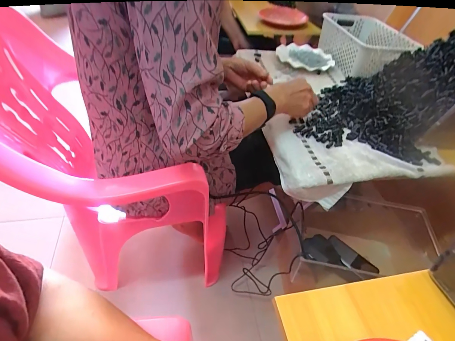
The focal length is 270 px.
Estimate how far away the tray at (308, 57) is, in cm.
90.0
